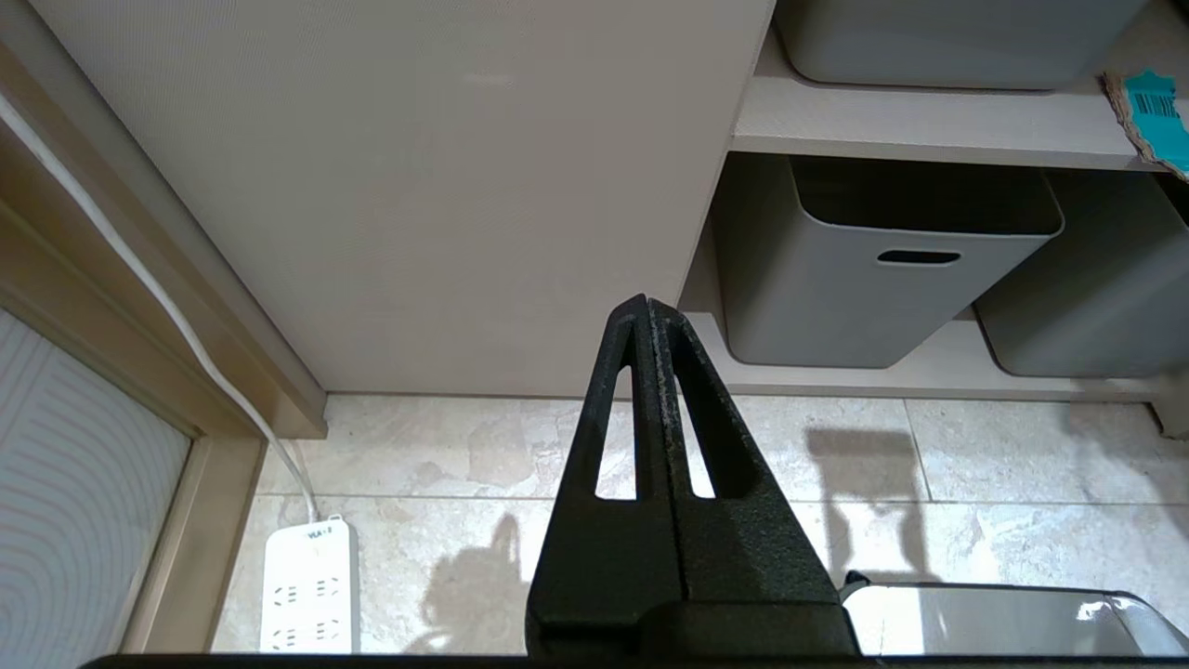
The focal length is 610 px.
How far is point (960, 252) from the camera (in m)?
0.578
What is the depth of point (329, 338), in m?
0.667
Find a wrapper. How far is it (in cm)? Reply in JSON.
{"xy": [1156, 117], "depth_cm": 47.5}
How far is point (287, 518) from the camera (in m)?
0.743
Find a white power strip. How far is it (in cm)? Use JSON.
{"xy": [310, 585], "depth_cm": 67.9}
